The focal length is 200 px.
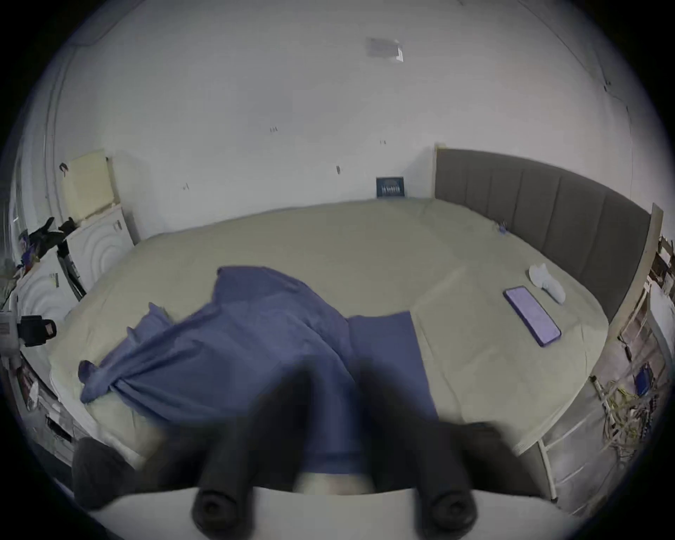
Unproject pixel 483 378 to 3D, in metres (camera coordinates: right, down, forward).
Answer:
(0.212, 0.157, 0.212)

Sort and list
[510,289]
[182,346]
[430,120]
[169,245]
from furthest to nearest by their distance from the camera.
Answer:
1. [430,120]
2. [169,245]
3. [510,289]
4. [182,346]

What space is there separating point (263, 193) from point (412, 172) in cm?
90.6

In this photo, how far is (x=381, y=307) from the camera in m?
0.360

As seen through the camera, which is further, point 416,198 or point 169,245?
point 416,198

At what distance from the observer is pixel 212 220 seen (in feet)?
3.584

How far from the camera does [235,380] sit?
0.630 feet

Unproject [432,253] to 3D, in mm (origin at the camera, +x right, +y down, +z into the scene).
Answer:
(255, -45, 497)

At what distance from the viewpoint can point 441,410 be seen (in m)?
0.192

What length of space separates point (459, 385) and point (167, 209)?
1.652 m

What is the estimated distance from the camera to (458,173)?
78.8 centimetres

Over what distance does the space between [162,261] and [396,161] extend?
1310 millimetres

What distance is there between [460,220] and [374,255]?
433 millimetres

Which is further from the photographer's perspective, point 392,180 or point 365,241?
point 392,180

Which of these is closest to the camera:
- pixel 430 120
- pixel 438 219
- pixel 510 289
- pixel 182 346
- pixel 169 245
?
pixel 182 346

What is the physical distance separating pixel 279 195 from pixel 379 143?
2.143 feet

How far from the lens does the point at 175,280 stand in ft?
1.614

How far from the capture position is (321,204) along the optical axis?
111.1 cm

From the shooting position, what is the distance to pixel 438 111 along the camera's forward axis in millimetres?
858

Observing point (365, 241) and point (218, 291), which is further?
point (365, 241)

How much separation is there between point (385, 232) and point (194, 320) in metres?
0.578

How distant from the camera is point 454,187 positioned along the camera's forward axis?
0.848m

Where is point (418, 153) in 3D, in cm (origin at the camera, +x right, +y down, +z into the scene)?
(48.6, -70.5, 101.0)
